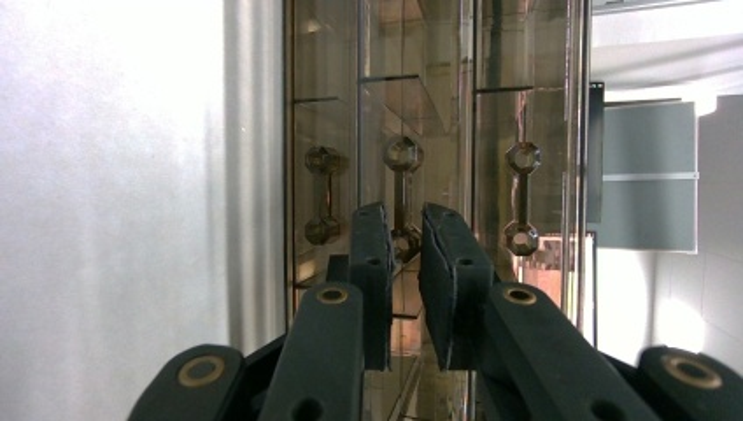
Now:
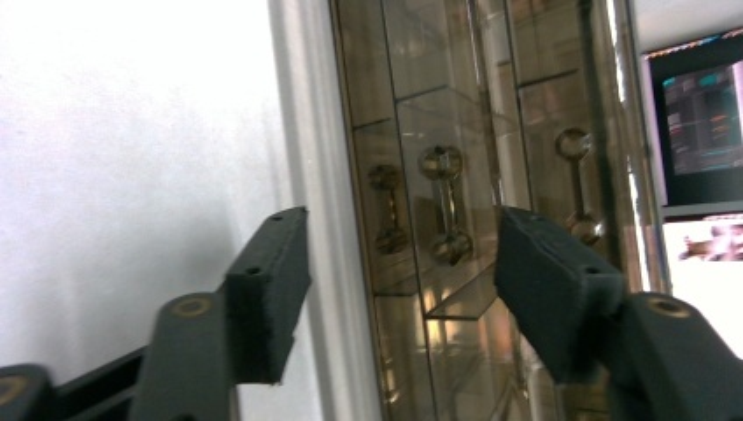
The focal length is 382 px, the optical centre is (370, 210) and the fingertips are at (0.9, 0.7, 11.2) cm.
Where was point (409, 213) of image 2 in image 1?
[353, 202]
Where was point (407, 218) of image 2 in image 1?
[346, 208]
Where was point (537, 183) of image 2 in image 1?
[485, 189]
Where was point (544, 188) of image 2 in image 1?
[493, 195]
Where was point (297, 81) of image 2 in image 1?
[240, 32]
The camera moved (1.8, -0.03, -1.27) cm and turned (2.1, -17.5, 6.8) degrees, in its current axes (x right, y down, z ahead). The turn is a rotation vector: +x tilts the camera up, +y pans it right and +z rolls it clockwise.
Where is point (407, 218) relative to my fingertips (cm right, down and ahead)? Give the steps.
Same point in image 1: (346, 208)
Lens distortion: small
With the camera's turn undone = (346, 208) rotated by (-2.1, 17.5, -6.8) degrees = (465, 218)
Shift in x = 465 − 407 = 58 px
Pixels from centre = 465 − 370 = 95 px
Depth = (focal length × move right − pixels from centre × move ahead) ÷ shift = (382 × 1.8 − 95 × (-1.27)) ÷ 58 = (687.6 − (-120.65)) ÷ 58 = 808.25 ÷ 58 = 13.9 cm
Right of the camera = (x − centre x) × depth ÷ focal length = (407 − 370) × 13.9 ÷ 382 = 1.3 cm
Down from the camera = (y − centre y) × depth ÷ focal length = (218 − 210) × 13.9 ÷ 382 = 0.3 cm
Offset = (right, down, depth) − fingertips = (1.3, 0.3, 13.9) − (0.9, 0.7, 11.2) = (0.4, -0.4, 2.7) cm
Is that point where the fingertips would close? no
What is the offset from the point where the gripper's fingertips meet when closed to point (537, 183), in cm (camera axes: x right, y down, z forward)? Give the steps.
Same point in image 1: (485, 189)
Lens distortion: small
With the camera's turn undone = (485, 189) rotated by (-2.1, 17.5, -6.8) degrees = (626, 178)
Shift in x = 626 − 537 = 89 px
Pixels from centre = 626 − 370 = 256 px
Depth = (focal length × move right − pixels from centre × move ahead) ÷ shift = (382 × 1.8 − 256 × (-1.27)) ÷ 89 = (687.6 − (-325.12)) ÷ 89 = 1012.72 ÷ 89 = 11.4 cm
Right of the camera = (x − centre x) × depth ÷ focal length = (537 − 370) × 11.4 ÷ 382 = 5.0 cm
Down from the camera = (y − centre y) × depth ÷ focal length = (183 − 210) × 11.4 ÷ 382 = -0.8 cm
Offset = (right, down, depth) − fingertips = (5.0, -0.8, 11.4) − (0.9, 0.7, 11.2) = (4.1, -1.5, 0.2) cm
Is that point where the fingertips would close? maybe
